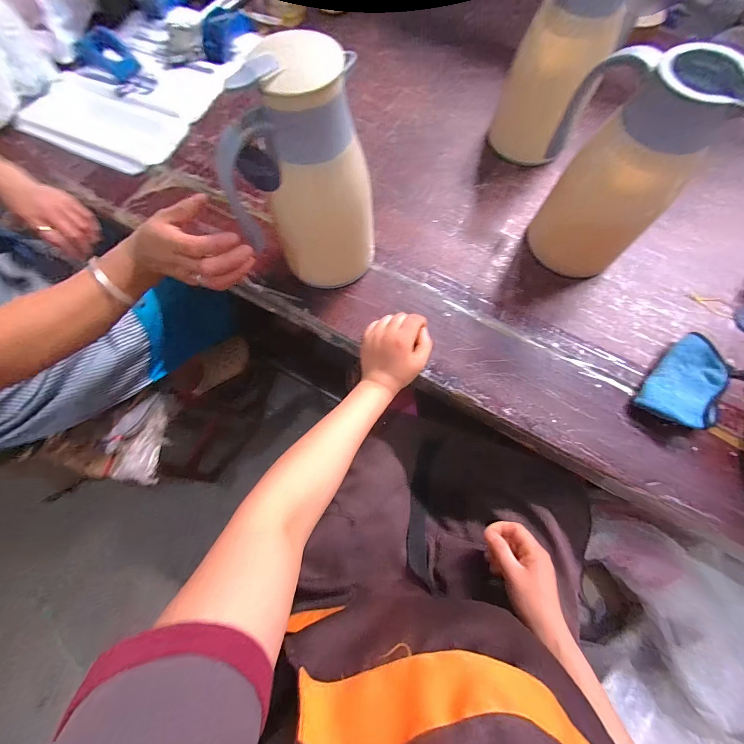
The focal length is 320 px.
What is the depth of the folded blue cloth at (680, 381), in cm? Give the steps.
Edge pixels: (704, 336), (663, 421)
Actual size ≈ 12.9 cm
Size in pixels = √((704 − 663)² + (421 − 336)²) = 94 px
Depth = focal length × actual size ÷ size in pixels = 320 × 12.9 ÷ 94 = 43.9 cm
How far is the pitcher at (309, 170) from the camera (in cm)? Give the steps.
Edge pixels: (282, 30), (317, 287)
Actual size ≈ 31.8 cm
Size in pixels = √((317 − 282)² + (287 − 30)²) = 259 px
Depth = focal length × actual size ÷ size in pixels = 320 × 31.8 ÷ 259 = 39.3 cm
